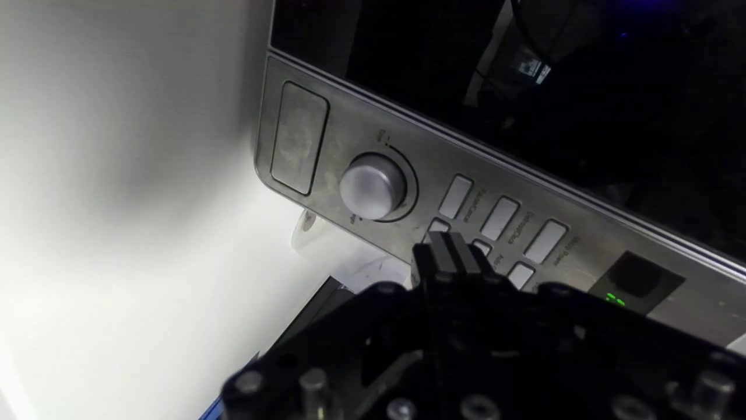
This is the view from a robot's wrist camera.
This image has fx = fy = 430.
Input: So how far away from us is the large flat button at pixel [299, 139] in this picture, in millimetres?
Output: ~226mm
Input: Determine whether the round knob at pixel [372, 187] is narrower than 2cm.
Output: no
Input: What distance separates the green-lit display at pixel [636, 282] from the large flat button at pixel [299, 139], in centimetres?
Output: ~17.0cm
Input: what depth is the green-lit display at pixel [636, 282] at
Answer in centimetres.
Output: ~17.8cm
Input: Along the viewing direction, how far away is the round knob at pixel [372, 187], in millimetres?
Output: ~207mm
